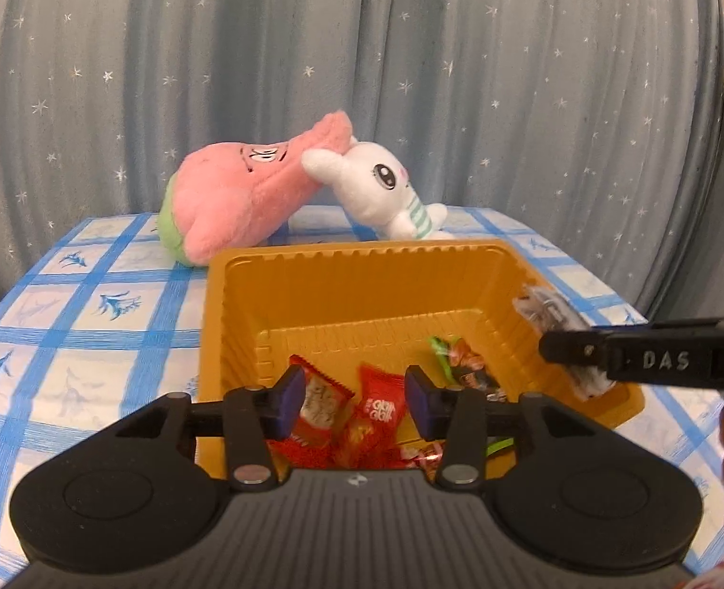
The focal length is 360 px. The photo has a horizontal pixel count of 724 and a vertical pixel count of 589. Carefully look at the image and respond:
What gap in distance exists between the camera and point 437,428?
0.096 metres

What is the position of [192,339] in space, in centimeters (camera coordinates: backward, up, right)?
(-27.3, -3.8, -14.3)

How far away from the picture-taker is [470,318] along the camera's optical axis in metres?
0.328

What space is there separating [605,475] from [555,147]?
2.591 ft

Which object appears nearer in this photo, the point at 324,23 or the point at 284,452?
the point at 284,452

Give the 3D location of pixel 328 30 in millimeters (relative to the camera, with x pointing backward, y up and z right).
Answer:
(-410, 382, -47)

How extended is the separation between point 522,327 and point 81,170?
701mm

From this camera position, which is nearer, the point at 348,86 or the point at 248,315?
the point at 248,315

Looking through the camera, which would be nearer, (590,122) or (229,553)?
(229,553)

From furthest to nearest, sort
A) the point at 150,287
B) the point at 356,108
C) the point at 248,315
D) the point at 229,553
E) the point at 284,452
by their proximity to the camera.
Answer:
the point at 356,108
the point at 150,287
the point at 248,315
the point at 284,452
the point at 229,553

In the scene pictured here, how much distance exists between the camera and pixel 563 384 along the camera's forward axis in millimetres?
235

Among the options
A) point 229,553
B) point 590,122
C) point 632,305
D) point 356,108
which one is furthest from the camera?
point 632,305

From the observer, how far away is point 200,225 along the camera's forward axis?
292 millimetres

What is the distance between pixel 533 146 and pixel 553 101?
114mm

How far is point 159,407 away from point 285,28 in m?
0.581

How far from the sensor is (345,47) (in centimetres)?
43.6

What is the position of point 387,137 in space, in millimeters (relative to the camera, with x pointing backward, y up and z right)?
(-577, 273, 45)

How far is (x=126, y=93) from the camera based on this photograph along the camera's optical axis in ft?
1.352

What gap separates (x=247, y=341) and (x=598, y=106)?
95.9cm

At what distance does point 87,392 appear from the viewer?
0.203 metres

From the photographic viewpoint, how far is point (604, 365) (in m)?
0.135

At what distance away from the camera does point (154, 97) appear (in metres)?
0.438

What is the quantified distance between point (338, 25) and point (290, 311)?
424 millimetres
